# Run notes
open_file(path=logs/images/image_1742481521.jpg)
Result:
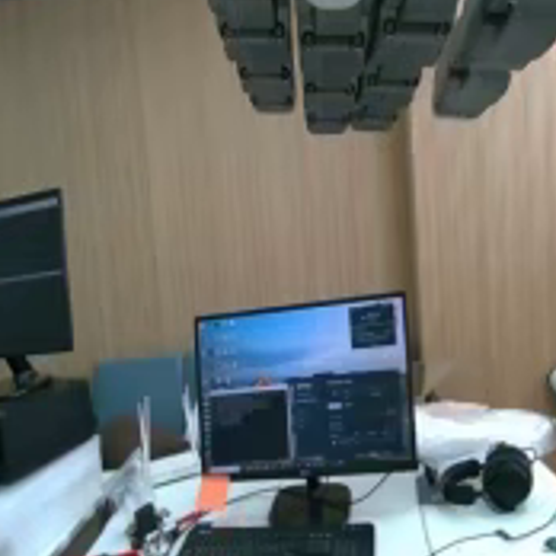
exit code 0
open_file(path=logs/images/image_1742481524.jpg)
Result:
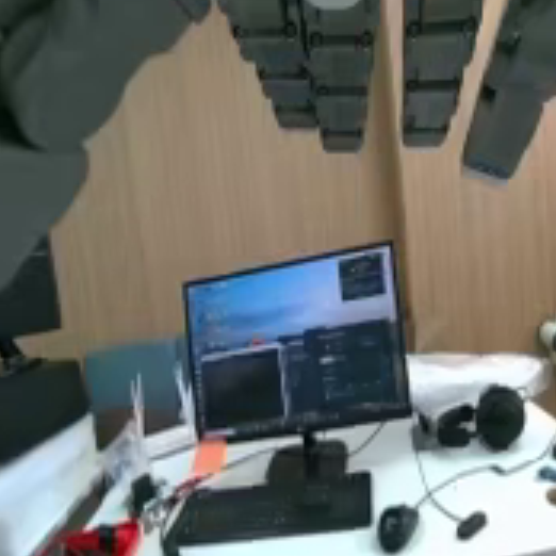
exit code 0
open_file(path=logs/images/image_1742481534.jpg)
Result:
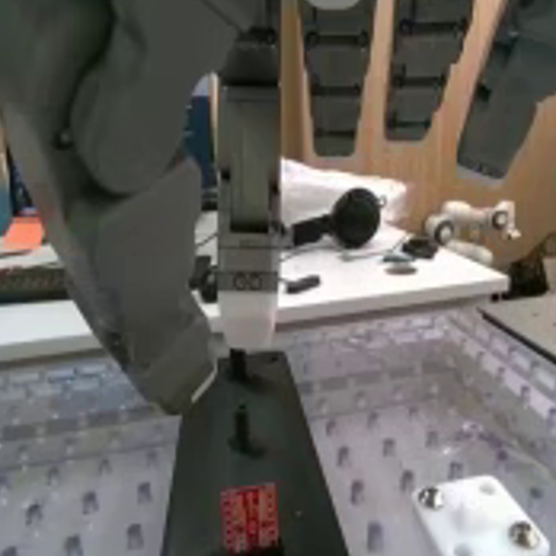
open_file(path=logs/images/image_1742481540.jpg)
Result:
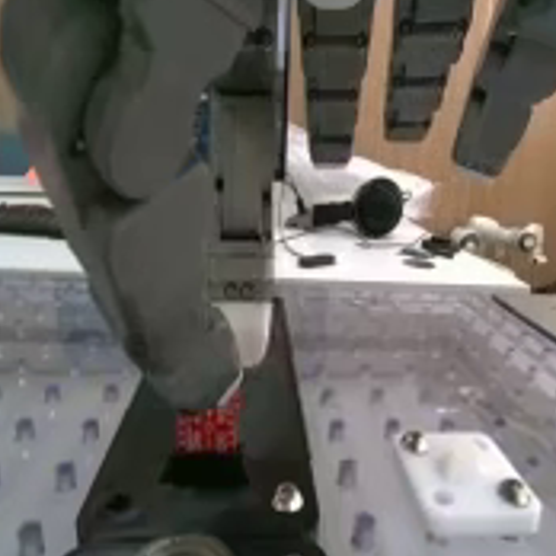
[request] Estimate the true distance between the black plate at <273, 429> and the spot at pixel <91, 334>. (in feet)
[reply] ~0.5 ft
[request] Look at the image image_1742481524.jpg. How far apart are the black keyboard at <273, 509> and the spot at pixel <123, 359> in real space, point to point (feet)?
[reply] Around 6.4 ft.
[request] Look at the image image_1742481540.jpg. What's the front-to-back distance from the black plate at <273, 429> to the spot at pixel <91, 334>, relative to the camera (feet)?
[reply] Approximately 0.3 ft.
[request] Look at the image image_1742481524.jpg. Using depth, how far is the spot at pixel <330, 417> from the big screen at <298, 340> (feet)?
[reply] Somewhere around 0.5 ft.
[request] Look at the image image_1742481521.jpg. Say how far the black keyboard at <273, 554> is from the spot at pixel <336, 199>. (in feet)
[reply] I get 6.9 ft.
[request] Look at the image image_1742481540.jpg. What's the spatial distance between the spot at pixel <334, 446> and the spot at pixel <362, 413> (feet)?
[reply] Straight line: 0.1 ft.
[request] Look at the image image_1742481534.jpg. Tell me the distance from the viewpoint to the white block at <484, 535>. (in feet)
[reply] Maybe 0.5 ft.
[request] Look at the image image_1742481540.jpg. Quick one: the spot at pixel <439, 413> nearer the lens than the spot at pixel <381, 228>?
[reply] Yes
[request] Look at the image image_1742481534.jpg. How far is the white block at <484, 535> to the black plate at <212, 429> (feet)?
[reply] About 0.5 ft, straight-line.
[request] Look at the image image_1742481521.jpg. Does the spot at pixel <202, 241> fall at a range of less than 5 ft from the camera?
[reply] No
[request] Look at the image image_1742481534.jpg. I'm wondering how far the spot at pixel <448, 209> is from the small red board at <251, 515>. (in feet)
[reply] I'd say 8.5 ft.
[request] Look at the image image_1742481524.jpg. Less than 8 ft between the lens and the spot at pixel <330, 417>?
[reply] Yes
